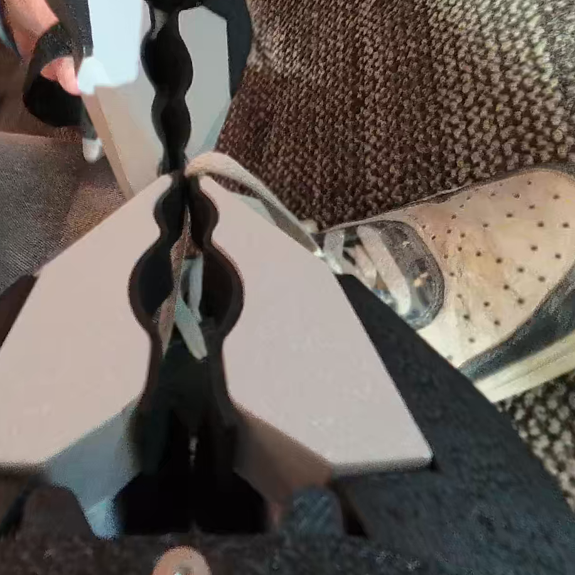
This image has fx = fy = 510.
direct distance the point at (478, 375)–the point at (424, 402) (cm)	15.9
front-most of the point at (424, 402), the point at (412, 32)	point at (424, 402)
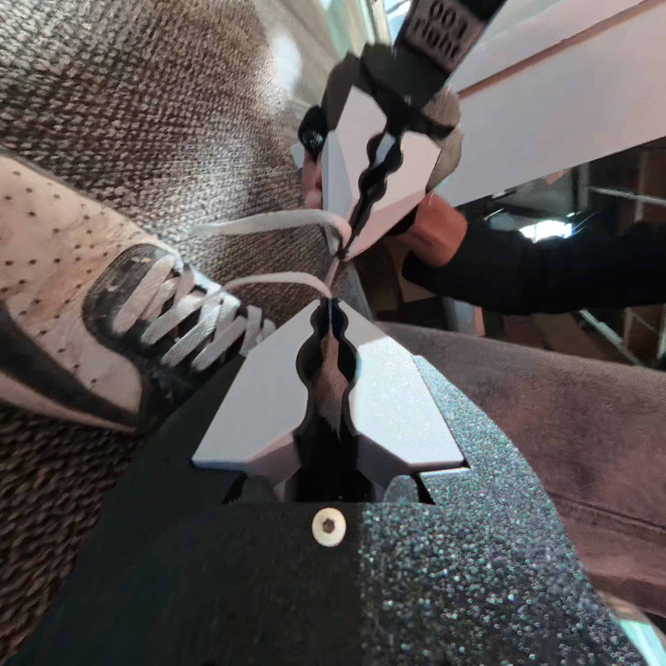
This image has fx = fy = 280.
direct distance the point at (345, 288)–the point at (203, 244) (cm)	41.5
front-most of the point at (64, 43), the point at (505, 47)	point at (64, 43)
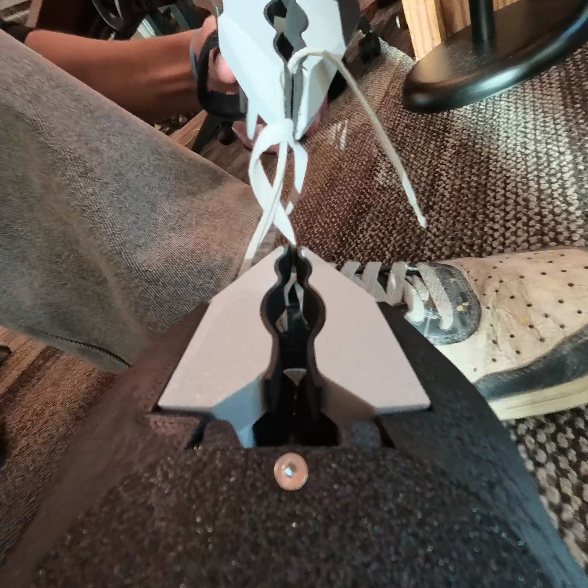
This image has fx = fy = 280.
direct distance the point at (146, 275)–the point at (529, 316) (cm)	18.4
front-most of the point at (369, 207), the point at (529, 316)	point at (529, 316)
